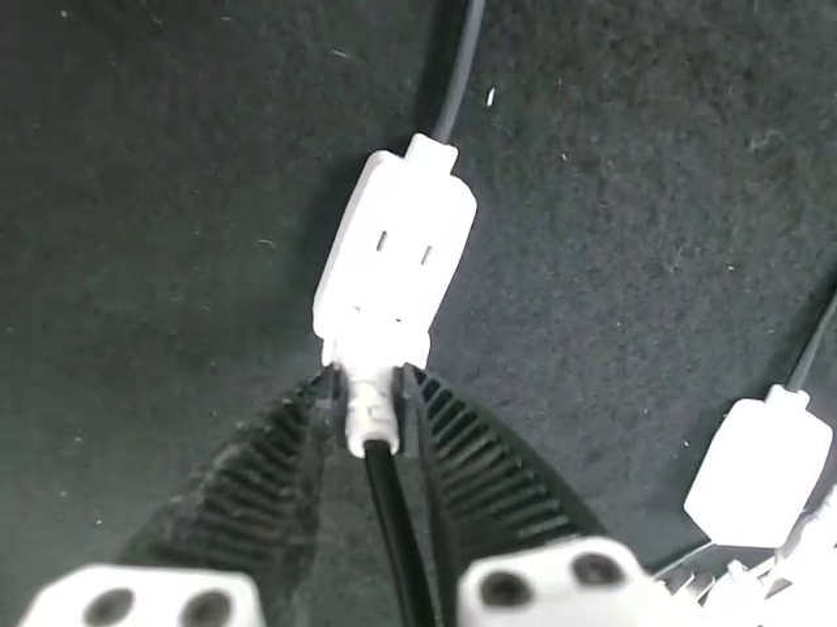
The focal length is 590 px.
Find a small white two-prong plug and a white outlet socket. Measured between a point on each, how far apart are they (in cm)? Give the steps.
Small white two-prong plug: at (372, 408), depth: about 12.5 cm
White outlet socket: at (395, 248), depth: about 14.6 cm
Gap across the image: about 3.6 cm
Depth gap = 14.6 - 12.5 = 2.1 cm
Straight-line distance = sqrt(gap across the image^2 + depth gap^2) = sqrt(3.6^2 + 2.1^2) = 4.2 cm
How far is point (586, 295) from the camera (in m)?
0.179
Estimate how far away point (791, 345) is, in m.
0.195
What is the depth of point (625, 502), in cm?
21.9
